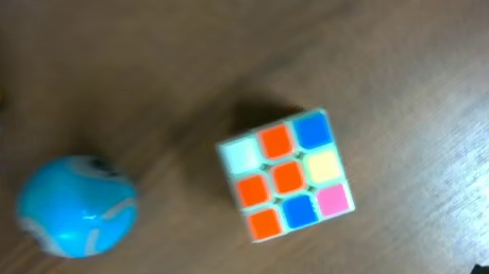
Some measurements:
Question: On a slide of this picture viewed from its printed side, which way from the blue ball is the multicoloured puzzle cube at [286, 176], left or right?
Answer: right

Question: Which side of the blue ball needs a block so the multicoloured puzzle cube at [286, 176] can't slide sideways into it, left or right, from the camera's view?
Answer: right

